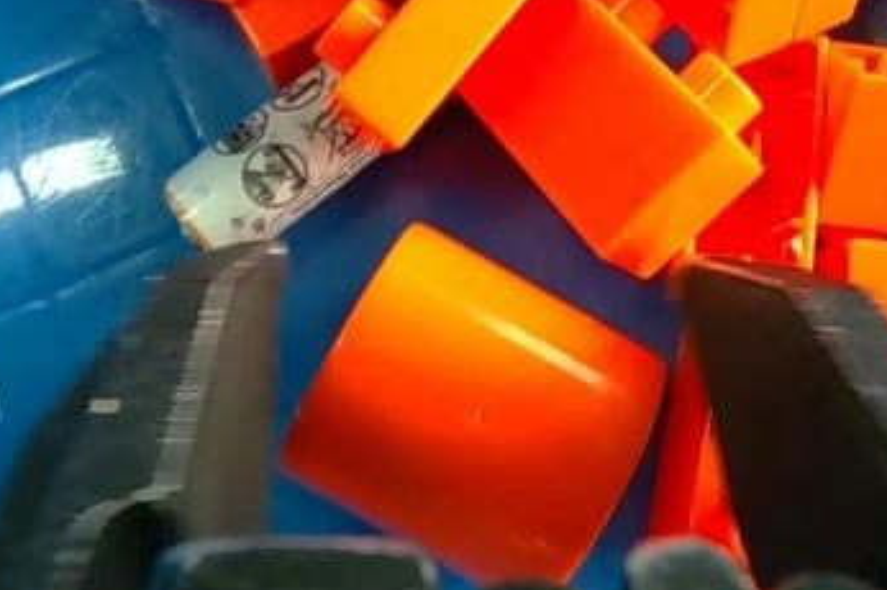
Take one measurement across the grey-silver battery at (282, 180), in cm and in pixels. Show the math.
Actual size ~ 1.3 cm
Edge pixels: (239, 125), (307, 212)
Apparent size = sqrt((307 - 239)**2 + (212 - 125)**2) = 110 px
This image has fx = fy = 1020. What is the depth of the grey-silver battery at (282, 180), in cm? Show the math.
Depth = focal length * actual size / apparent size = 1020 * 1.3 / 110 = 12.1 cm
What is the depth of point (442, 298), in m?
0.108
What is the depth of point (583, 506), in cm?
10.5
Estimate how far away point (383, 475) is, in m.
0.110
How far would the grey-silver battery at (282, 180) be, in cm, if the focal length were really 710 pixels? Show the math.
Depth = focal length * actual size / apparent size = 710 * 1.3 / 110 = 8.4 cm
